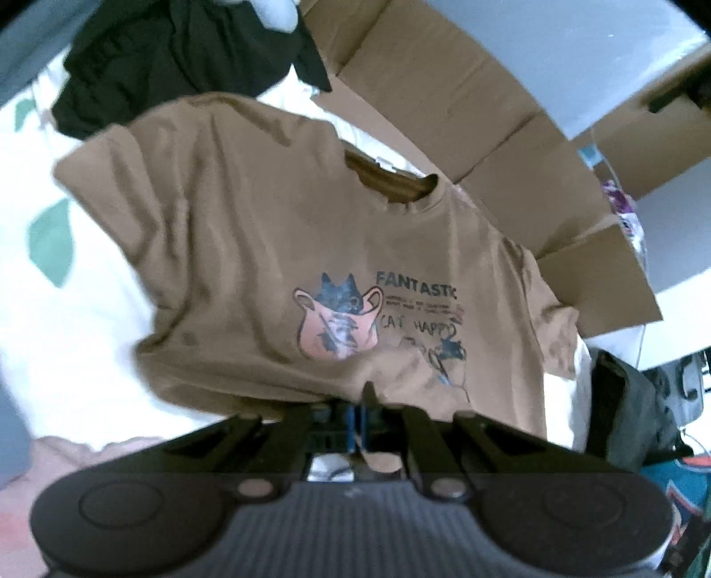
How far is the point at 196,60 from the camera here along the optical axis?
249mm

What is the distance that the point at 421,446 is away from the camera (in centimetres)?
7.6

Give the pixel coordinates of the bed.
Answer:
[66,320]

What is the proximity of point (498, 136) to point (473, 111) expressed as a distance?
0.206 ft

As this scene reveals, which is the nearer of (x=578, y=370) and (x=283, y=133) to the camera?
(x=283, y=133)

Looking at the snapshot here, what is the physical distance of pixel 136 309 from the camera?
0.204m

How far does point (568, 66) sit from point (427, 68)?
0.257m

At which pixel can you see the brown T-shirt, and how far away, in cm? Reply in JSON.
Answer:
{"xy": [266, 231], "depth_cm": 28.1}

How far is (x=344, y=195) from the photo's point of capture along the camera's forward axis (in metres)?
0.346

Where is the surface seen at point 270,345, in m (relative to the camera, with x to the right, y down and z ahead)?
(-0.065, 0.028, 0.251)

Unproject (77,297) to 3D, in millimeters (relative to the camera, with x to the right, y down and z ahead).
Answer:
(-198, -8, 177)

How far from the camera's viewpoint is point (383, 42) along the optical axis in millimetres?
445

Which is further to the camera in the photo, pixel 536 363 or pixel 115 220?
pixel 536 363

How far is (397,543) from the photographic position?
1.72 inches

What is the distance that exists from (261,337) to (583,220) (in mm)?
578

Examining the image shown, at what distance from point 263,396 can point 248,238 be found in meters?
0.131

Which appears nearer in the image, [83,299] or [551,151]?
[83,299]

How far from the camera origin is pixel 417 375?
12.22 inches

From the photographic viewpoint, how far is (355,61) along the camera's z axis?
1.613 ft
